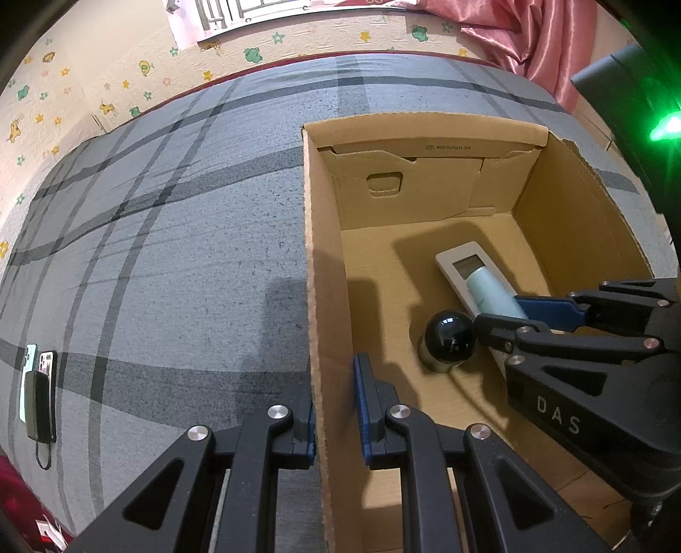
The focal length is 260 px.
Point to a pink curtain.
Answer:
(523,38)

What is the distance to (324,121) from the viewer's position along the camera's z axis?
0.15 m

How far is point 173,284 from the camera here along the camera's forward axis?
9.65 inches

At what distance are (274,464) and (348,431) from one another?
0.04 m

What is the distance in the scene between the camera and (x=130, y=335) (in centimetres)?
22.1

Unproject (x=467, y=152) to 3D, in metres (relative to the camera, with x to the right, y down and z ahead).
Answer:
(0.107, -0.116, 0.170)

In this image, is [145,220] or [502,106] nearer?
[145,220]

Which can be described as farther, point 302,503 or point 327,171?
point 327,171

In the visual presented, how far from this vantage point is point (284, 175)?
30.0cm

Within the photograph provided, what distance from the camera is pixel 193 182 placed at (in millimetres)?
330

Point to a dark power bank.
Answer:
(41, 403)

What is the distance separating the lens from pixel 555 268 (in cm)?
18.3

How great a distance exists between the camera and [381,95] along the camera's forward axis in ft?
1.28

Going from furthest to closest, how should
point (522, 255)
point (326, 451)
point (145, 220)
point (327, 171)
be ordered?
1. point (145, 220)
2. point (522, 255)
3. point (327, 171)
4. point (326, 451)

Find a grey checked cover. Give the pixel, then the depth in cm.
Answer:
(170, 238), 28.1 cm

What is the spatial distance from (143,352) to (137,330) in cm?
3.0

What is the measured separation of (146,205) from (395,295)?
0.40 meters

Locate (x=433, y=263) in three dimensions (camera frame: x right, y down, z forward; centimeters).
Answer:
(8.5, -2.8, 21.9)

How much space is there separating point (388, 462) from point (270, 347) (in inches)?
6.07

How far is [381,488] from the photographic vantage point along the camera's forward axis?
0.14 metres
